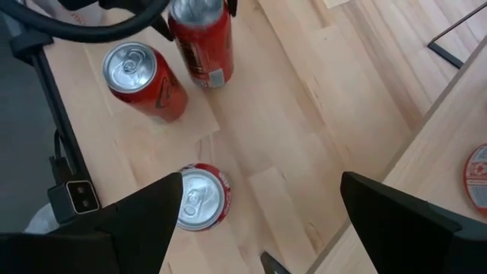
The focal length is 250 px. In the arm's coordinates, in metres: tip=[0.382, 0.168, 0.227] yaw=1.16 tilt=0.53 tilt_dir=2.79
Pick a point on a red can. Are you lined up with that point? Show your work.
Red can: pixel (200, 22)
Spot straight below the gripper: (254, 180)
Offset right in the picture ≈ -0.054 m
Offset up in the picture ≈ 0.150 m
Picture right, in the arm's axes = (cos(yaw), sin(yaw)) = (cos(1.16), sin(1.16)) = (0.399, 0.917)
Picture up, in the arm's axes = (-sin(yaw), cos(yaw)) = (-0.917, 0.399)
Move = offset right · picture right + offset up · picture up = -0.054 · (0.399, 0.917) + 0.150 · (-0.917, 0.399) = (-0.159, 0.010) m
New position = tip + move = (0.382, 0.168) + (-0.159, 0.010) = (0.223, 0.178) m
Distance to move = √((-0.159)² + 0.010²) = 0.159 m
Lined up (within 0.02 m)? 0.159 ≥ 0.02, so no
